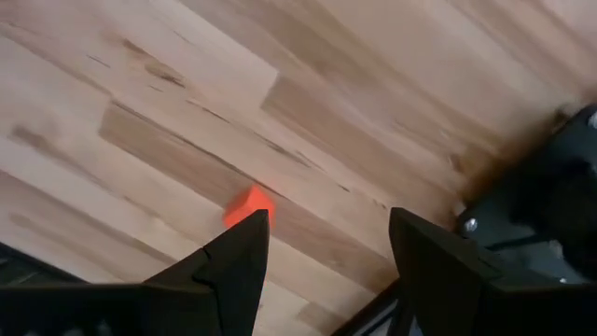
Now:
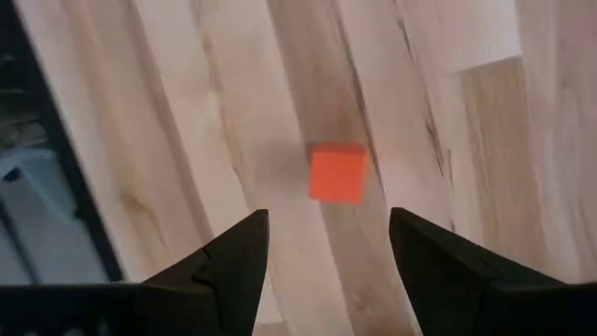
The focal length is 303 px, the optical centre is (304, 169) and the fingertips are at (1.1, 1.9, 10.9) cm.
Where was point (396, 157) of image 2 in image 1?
[276, 177]
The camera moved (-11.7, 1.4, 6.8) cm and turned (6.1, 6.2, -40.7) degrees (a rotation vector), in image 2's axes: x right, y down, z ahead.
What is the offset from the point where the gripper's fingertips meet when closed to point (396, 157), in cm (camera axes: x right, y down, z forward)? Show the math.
Same point in image 1: (276, 177)
Lens distortion: small
Corrected for the turn = (276, 177) rotated by (-6.1, -6.2, 40.7) degrees = (235, 175)
Disparity in x = 235 - 396 = -161 px
Pixels from centre = 235 - 304 = -69 px
Depth = (focal length * move right - pixels from centre * move ahead) / disparity = (303 * (-11.7) - (-69) * 6.8) / (-161) = (-3545.1 - (-469.2)) / (-161) = -3075.9 / (-161) = 19.1 cm
Right of the camera = (x - centre x) * depth / focal length = (396 - 304) * 19.1 / 303 = 5.8 cm
Down from the camera = (y - centre y) * depth / focal length = (157 - 169) * 19.1 / 303 = -0.8 cm
From the fingertips = (right, down, depth) - fingertips = (5.8, -0.8, 19.1) - (1.1, 1.9, 10.9) = (4.7, -2.7, 8.2) cm
Is that point where the fingertips would close? no
